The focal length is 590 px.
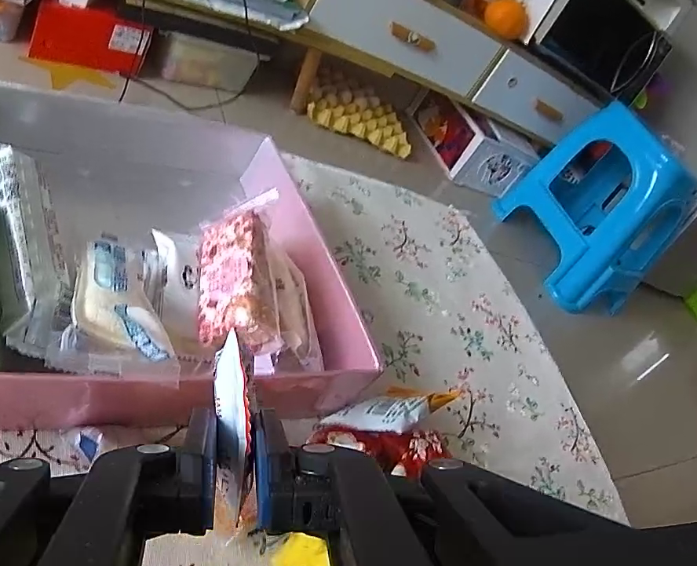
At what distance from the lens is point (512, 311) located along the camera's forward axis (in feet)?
1.350

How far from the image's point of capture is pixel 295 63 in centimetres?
101.9

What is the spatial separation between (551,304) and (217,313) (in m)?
0.997

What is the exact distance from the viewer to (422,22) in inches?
35.98

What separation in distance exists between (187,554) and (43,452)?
0.193 ft

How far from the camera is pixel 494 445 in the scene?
0.303 m

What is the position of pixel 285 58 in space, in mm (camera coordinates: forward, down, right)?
(1014, -409, -104)

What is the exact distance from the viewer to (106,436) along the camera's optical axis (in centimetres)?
17.5

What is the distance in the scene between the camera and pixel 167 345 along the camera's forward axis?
182 millimetres

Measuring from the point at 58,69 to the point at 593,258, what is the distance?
97.5 cm

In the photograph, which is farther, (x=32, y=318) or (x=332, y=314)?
(x=332, y=314)

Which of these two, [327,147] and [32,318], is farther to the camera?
[327,147]

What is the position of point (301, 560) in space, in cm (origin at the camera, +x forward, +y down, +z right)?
(18.1, 9.3, -1.3)

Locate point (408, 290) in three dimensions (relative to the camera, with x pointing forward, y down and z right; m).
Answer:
(0.355, 0.005, 0.036)

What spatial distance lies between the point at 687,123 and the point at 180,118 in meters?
1.569

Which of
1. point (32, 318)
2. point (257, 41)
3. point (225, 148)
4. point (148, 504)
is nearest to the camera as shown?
point (148, 504)

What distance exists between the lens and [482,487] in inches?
3.64

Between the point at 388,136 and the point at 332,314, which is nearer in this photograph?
the point at 332,314

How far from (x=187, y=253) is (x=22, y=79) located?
2.133 ft

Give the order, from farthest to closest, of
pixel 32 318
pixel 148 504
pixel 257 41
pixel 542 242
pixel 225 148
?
pixel 542 242
pixel 257 41
pixel 225 148
pixel 32 318
pixel 148 504

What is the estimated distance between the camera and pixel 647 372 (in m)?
1.205

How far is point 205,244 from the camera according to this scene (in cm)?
23.9

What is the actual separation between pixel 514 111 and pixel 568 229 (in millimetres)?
257
